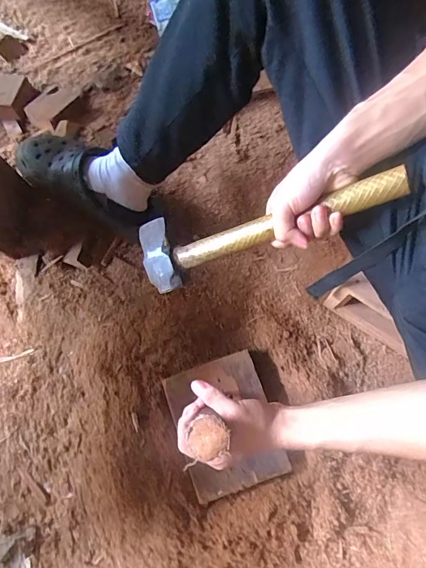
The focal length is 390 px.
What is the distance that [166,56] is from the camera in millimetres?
479

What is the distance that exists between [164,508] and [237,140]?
0.615 meters

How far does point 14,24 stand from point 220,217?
0.692m

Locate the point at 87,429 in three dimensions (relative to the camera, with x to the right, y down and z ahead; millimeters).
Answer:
(-195, 227, 608)

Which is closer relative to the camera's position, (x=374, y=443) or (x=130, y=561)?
(x=374, y=443)

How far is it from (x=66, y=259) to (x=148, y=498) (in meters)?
0.398

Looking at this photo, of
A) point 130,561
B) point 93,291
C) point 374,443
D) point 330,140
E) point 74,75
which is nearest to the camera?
point 374,443

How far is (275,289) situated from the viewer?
65.7cm

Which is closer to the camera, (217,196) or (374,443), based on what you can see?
(374,443)

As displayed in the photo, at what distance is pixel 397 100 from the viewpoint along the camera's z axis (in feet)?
1.172

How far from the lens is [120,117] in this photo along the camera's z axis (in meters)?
0.777

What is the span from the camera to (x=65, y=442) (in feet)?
1.991

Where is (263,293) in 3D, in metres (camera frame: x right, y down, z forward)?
(0.084, 0.016, 0.655)

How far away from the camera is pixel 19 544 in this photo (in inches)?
22.35

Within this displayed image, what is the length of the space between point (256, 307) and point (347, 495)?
0.306 m

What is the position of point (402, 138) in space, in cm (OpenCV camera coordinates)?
(18.0, -13.8, 37.1)

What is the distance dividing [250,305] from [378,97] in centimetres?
36.4

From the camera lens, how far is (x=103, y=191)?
24.03 inches

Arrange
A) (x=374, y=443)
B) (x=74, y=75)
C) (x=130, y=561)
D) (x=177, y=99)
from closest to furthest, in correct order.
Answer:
(x=374, y=443)
(x=177, y=99)
(x=130, y=561)
(x=74, y=75)

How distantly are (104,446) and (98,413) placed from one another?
53mm

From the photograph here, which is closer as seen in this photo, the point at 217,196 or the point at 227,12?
the point at 227,12

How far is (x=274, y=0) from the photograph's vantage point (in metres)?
0.372

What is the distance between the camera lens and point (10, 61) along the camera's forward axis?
86.0 cm
